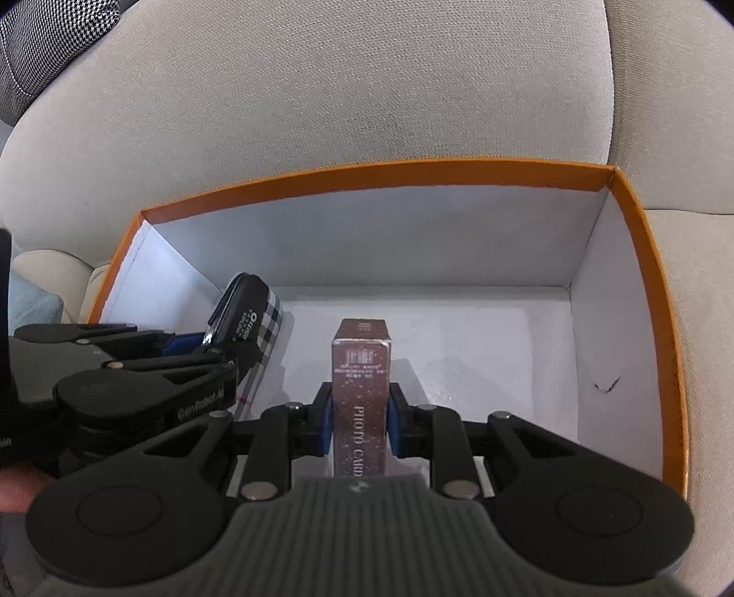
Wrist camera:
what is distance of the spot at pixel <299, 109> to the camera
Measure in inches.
approx. 9 in

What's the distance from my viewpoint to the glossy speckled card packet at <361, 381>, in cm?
approx. 11 cm

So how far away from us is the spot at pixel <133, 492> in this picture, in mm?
approx. 50 mm

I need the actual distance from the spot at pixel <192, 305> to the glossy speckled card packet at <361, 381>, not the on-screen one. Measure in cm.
approx. 17 cm

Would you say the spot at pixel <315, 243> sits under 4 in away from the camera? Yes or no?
no

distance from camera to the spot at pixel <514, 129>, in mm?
approx. 209 mm

